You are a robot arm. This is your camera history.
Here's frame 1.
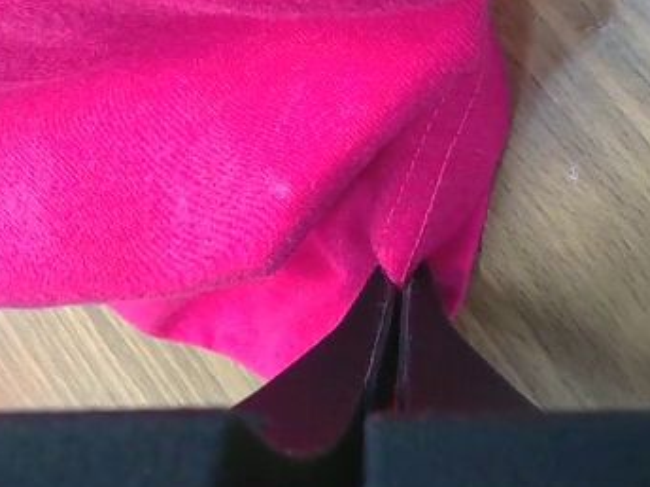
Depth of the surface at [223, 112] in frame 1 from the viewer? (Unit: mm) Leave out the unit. 107
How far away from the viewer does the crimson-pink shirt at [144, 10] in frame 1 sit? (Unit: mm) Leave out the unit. 85
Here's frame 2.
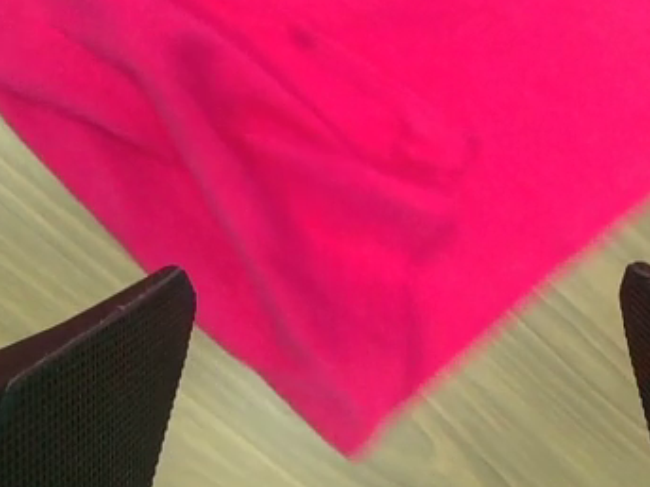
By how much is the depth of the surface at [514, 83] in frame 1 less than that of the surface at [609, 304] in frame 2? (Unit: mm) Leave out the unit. 198
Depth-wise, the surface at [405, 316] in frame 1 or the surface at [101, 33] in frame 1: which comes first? surface at [101, 33] in frame 1
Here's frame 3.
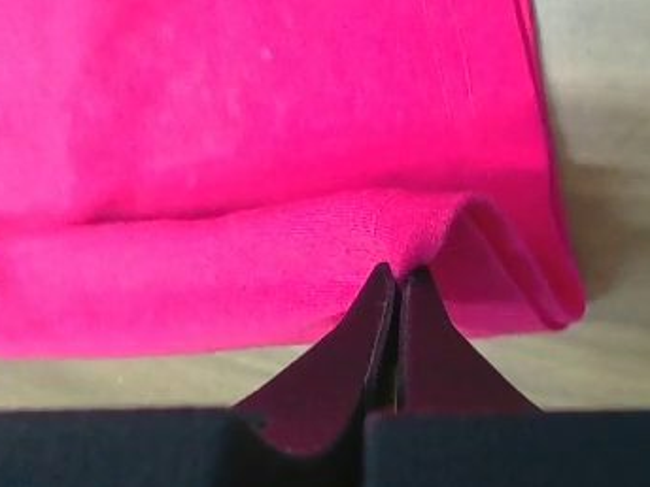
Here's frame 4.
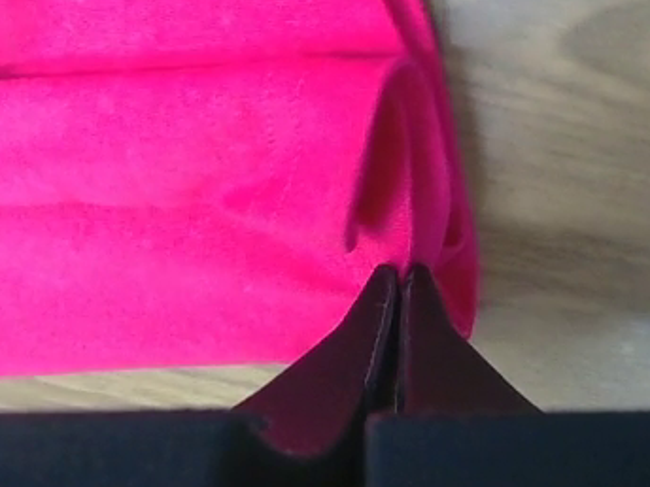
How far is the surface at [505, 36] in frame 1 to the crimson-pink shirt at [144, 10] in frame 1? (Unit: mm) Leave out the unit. 64
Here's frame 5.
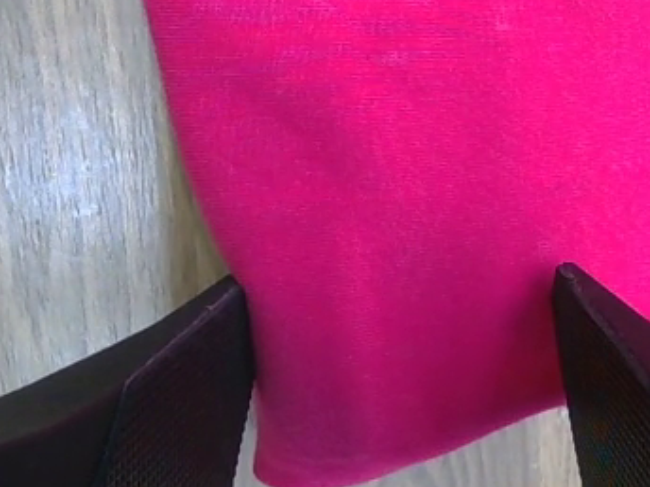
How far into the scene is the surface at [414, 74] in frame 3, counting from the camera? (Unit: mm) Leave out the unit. 175
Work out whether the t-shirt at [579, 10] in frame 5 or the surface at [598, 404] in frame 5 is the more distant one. t-shirt at [579, 10] in frame 5
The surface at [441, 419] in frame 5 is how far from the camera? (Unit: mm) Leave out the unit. 160
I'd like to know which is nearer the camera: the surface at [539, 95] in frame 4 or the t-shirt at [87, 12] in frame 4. surface at [539, 95] in frame 4
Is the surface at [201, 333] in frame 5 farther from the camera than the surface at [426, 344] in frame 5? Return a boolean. False
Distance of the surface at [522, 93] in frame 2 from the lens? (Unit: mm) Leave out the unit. 299
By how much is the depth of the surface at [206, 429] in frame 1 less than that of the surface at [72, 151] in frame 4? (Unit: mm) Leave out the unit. 128
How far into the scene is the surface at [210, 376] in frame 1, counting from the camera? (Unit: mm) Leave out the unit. 210
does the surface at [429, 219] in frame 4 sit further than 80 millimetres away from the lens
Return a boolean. True
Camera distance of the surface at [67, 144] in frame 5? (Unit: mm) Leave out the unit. 147
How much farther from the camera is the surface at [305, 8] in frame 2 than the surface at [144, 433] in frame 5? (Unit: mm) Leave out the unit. 190
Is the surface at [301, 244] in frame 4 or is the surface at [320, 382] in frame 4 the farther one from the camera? surface at [301, 244] in frame 4
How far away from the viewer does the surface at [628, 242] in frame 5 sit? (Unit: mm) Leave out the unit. 149
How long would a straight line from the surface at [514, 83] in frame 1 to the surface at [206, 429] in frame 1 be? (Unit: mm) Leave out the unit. 102
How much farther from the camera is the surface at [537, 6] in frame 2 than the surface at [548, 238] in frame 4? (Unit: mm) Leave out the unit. 143
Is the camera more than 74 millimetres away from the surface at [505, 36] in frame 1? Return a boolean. True
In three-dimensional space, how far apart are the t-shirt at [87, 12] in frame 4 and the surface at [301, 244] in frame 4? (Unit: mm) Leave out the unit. 67
